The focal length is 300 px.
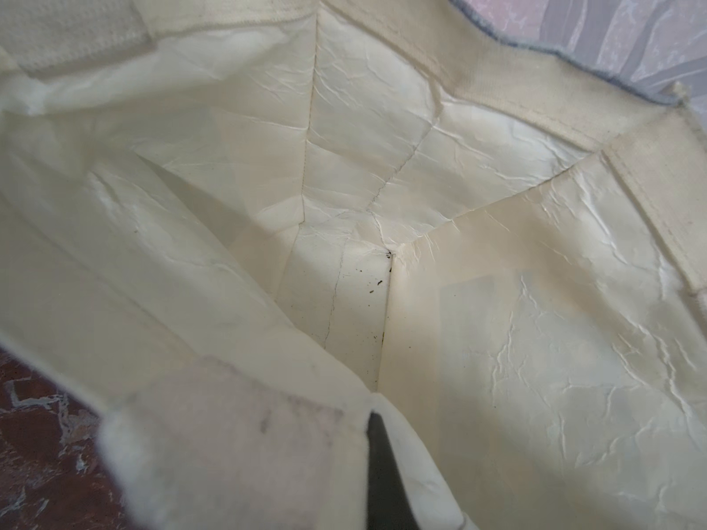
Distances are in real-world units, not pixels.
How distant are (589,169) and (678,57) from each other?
15.07 inches

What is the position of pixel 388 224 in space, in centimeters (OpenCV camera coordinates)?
(3.4, -3.6, 27.9)

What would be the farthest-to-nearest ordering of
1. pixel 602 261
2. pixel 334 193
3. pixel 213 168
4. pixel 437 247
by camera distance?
pixel 437 247 → pixel 334 193 → pixel 213 168 → pixel 602 261

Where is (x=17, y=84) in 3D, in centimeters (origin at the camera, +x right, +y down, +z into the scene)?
(-9.4, -4.7, 8.5)

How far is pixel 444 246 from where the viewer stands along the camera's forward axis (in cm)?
25.4

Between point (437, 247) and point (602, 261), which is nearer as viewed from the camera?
point (602, 261)

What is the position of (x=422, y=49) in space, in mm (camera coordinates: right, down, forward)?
(25, -74, 108)

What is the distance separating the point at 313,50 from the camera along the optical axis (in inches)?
4.66

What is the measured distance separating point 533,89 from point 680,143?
0.055m

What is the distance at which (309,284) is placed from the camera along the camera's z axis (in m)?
0.308

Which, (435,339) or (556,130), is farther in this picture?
(435,339)

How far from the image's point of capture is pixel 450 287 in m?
0.250

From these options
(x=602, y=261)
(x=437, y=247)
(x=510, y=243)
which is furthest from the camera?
(x=437, y=247)

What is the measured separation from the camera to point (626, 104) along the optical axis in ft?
0.340

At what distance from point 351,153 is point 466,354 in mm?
165

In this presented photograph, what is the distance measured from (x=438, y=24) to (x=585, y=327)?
0.514 ft

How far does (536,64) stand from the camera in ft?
0.329

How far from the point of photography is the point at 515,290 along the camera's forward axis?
0.203m

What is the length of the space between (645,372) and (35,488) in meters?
0.359

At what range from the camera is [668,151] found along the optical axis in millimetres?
104

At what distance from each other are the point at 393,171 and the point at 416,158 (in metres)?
0.024

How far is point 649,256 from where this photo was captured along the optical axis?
0.117 m

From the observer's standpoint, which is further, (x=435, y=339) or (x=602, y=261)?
(x=435, y=339)
